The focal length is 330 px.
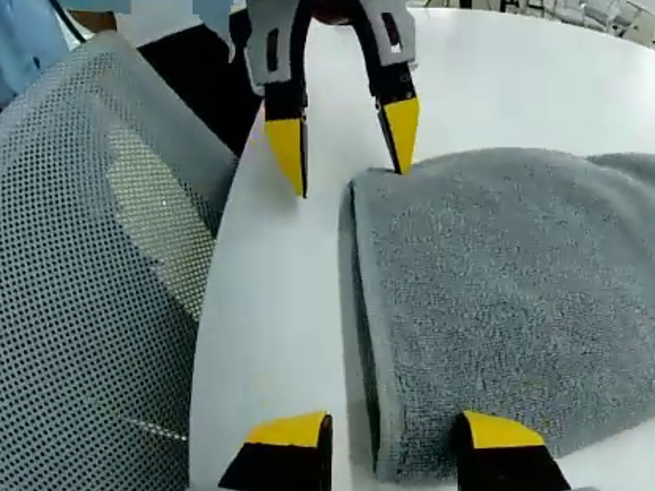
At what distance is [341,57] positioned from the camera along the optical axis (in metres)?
0.37

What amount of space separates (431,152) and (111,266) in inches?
8.97

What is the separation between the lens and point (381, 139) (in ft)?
0.81

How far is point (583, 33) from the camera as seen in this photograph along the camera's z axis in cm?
43.3

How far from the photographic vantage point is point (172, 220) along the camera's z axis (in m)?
0.22

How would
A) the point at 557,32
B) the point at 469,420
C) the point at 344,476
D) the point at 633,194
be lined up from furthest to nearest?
the point at 557,32 > the point at 633,194 > the point at 344,476 > the point at 469,420

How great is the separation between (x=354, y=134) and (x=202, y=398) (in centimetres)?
21.3

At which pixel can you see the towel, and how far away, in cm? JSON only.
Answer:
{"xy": [559, 278], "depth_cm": 13.4}

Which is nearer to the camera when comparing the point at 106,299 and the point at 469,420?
the point at 469,420

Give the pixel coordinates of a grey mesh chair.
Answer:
(38, 310)

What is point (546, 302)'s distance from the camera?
0.13 meters

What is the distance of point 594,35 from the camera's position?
43.3 centimetres

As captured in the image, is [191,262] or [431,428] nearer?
[431,428]

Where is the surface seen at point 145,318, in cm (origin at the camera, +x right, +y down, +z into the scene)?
(-11.4, 4.2, 18.1)

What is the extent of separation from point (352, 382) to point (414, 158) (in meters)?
0.16

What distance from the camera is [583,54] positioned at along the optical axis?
1.153 feet

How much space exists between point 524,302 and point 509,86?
0.873ft

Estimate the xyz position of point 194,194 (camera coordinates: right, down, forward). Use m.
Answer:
(-0.104, -0.040, 0.242)

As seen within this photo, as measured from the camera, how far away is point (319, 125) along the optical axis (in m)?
0.27
